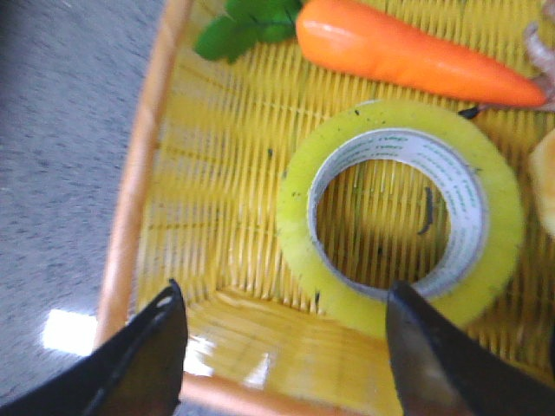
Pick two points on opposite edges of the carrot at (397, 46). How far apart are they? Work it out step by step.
Actual span ≈ 12.7 cm
Edges: (296, 24), (521, 75)
Span in the image = √((521 - 296)² + (75 - 24)²) = 231 px
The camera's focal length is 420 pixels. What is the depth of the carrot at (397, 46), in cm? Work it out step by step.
Depth = focal length · actual span / span in the image = 420 · 12.7 / 231 = 23.1 cm
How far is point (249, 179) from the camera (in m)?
0.26
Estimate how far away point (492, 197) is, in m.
0.20
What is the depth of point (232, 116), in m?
0.27
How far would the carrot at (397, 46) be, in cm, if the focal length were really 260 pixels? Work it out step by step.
Depth = focal length · actual span / span in the image = 260 · 12.7 / 231 = 14.3 cm
